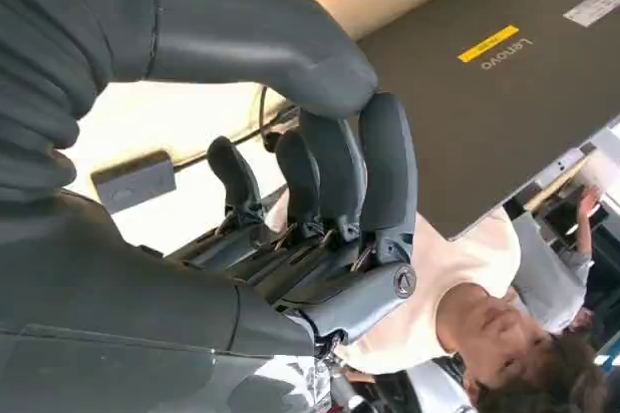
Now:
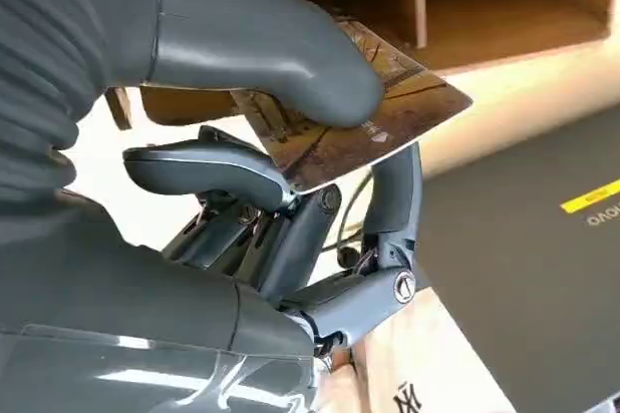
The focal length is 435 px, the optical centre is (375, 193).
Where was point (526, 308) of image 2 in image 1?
[433, 145]
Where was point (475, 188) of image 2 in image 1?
[381, 53]
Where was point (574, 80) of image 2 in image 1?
out of view
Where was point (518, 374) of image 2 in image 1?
[429, 196]
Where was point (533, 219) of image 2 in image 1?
[434, 72]
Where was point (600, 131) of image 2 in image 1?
out of view
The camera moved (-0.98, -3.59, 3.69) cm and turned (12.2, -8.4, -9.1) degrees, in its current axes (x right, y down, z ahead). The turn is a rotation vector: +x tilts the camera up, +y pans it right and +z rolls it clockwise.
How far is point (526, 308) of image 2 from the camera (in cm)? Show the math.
Same point in image 1: (433, 145)
Lens distortion: small
With the camera's turn undone = (433, 145) rotated by (-12.2, 8.4, 9.1) degrees = (499, 253)
Parallax in y = 253 - 308 = -55 px
Pixels from centre = 253 - 193 = 60 px
Depth = (focal length * move down - pixels from centre * move ahead) / parallax = (435 * (-3.59) - 60 * 3.69) / (-55) = (-1561.65 - 221.4) / (-55) = -1783.05 / (-55) = 32.4 cm
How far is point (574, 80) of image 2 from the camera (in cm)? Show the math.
Same point in image 1: out of view, so can't triangulate
Estimated depth ≈ 44.8 cm
